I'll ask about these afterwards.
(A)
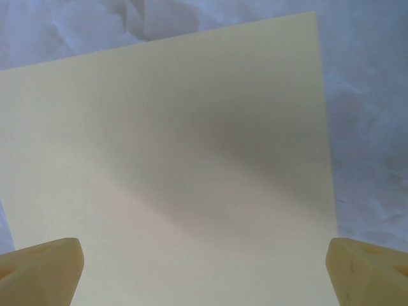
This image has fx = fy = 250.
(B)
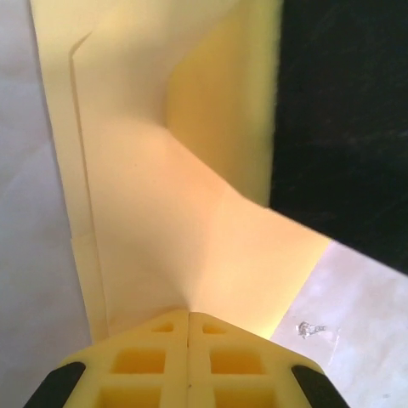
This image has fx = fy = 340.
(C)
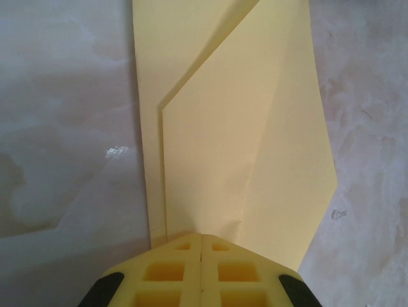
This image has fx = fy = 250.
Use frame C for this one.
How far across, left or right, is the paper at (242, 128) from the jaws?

right 1.7 centimeters

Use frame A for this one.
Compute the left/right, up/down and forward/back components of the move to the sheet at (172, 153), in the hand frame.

left 1.8 centimeters, up 1.3 centimeters, forward 5.7 centimeters

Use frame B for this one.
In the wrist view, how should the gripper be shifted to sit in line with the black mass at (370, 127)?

right 2.1 centimeters, up 6.3 centimeters

